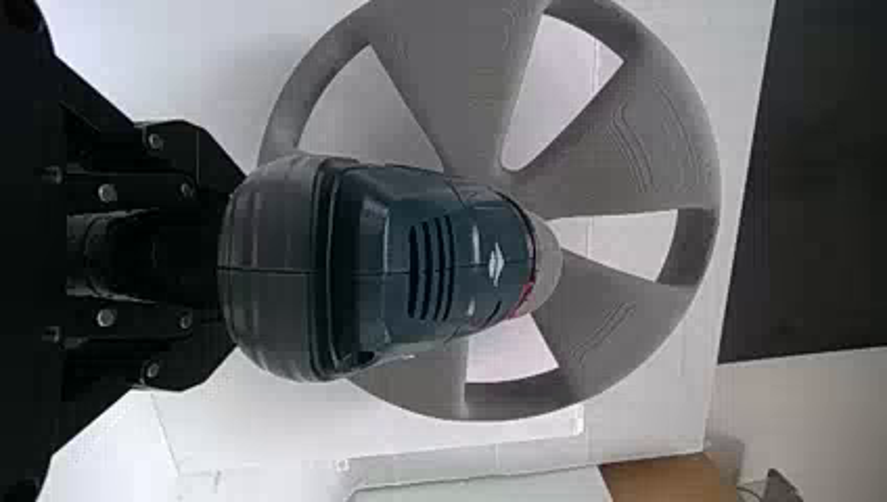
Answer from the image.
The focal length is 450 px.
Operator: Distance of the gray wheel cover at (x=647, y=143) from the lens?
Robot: 24.9 cm
